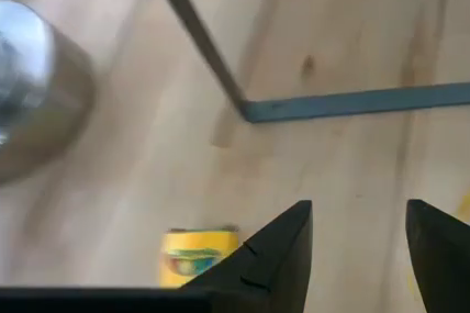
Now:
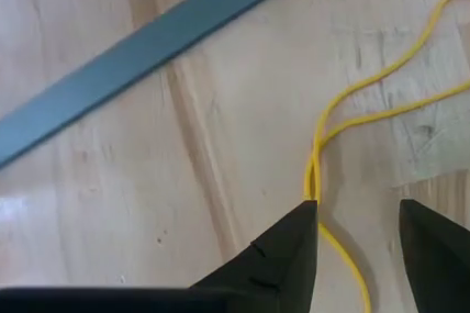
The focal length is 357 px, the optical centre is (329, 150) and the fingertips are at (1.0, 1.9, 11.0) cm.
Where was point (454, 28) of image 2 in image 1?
out of view
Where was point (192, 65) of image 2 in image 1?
[421, 117]
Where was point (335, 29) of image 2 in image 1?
out of view
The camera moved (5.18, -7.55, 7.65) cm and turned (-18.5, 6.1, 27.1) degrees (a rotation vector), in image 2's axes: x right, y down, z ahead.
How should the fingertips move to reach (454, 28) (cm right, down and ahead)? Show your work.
In image 1: out of view, so can't triangulate
Depth by eye ≈ 12.3 cm
Right of the camera = (x - centre x) × depth / focal length = (454 - 329) × 12.3 / 357 = 4.3 cm
Down from the camera = (y - centre y) × depth / focal length = (28 - 150) × 12.3 / 357 = -4.2 cm
From the fingertips = (right, down, depth) - fingertips = (4.3, -4.2, 12.3) - (1.0, 1.9, 11.0) = (3.3, -6.1, 1.3) cm
Between the fingers? no
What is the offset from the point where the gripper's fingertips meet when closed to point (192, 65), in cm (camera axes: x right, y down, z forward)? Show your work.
In image 1: (421, 117)
Lens distortion: small
Without the rotation = (421, 117) rotated by (18.5, -6.1, -27.1) degrees = (334, -35)
Disparity in x = 334 - 192 = 142 px
Pixels from centre = 334 - 329 = 5 px
Depth = (focal length × move right - pixels from centre × move ahead) / disparity = (357 × 5.18 - 5 × 7.65) / 142 = (1849.26 - 38.25) / 142 = 1811.01 / 142 = 12.8 cm
Right of the camera = (x - centre x) × depth / focal length = (192 - 329) × 12.8 / 357 = -4.9 cm
Down from the camera = (y - centre y) × depth / focal length = (65 - 150) × 12.8 / 357 = -3.0 cm
From the fingertips = (right, down, depth) - fingertips = (-4.9, -3.0, 12.8) - (1.0, 1.9, 11.0) = (-5.9, -4.9, 1.8) cm
Between the fingers? no
